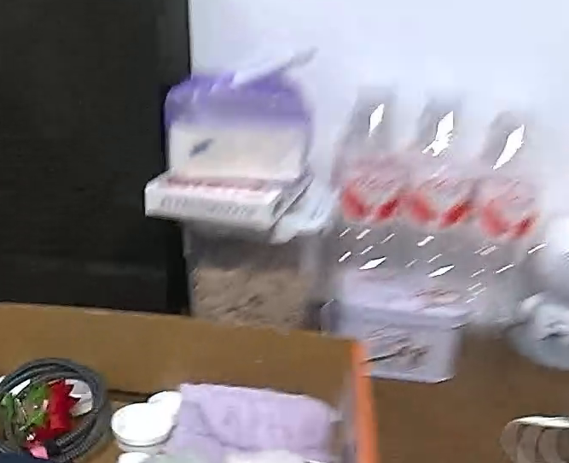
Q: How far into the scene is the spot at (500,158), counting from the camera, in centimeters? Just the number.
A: 54
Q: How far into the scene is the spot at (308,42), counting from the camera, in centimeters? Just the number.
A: 55
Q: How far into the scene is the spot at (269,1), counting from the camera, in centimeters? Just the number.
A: 54
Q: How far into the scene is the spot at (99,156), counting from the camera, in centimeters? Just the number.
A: 49
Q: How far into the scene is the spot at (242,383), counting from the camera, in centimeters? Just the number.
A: 43
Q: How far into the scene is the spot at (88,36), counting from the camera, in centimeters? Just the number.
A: 46
